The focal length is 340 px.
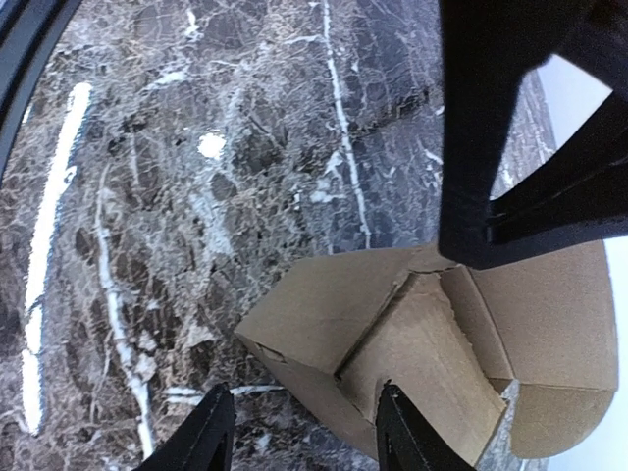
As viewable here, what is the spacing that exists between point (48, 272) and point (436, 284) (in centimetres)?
18.1

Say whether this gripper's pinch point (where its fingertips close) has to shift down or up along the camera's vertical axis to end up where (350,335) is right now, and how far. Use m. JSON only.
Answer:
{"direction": "up", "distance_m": 0.019}

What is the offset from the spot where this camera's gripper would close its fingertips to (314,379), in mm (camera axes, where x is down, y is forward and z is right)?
(1, 25, 3)

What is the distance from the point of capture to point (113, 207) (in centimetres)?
15.9

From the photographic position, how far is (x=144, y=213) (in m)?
0.17

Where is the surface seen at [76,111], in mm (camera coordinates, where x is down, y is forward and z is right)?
(-71, 152, -130)

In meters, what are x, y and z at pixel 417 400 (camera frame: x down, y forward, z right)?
(0.060, 0.108, 0.041)

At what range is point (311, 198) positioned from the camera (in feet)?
0.72

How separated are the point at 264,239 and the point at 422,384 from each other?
12.3cm

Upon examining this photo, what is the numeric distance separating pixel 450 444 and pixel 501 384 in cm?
4.7

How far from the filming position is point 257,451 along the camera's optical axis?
6.92 inches

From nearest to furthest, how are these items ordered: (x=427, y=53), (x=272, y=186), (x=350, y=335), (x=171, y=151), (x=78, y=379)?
(x=350, y=335), (x=78, y=379), (x=171, y=151), (x=272, y=186), (x=427, y=53)

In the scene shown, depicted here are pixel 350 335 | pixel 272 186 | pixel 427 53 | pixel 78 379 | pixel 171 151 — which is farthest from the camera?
pixel 427 53

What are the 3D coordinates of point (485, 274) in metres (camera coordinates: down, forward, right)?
(0.014, 0.115, 0.068)

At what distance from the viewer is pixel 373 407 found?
0.10 m

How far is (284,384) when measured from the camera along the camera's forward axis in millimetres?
181

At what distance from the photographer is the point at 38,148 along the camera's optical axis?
140mm

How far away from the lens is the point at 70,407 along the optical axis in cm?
13.1

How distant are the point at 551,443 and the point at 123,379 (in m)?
0.22

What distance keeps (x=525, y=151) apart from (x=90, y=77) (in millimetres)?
513

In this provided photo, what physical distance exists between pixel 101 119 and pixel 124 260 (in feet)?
0.27

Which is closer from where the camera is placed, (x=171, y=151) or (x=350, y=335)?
(x=350, y=335)

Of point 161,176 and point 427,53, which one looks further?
point 427,53

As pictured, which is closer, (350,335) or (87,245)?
(350,335)

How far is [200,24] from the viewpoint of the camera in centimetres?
19.6

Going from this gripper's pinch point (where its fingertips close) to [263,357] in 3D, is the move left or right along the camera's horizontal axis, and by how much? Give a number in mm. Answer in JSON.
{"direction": "left", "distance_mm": 22}

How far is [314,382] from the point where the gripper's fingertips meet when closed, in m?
0.03
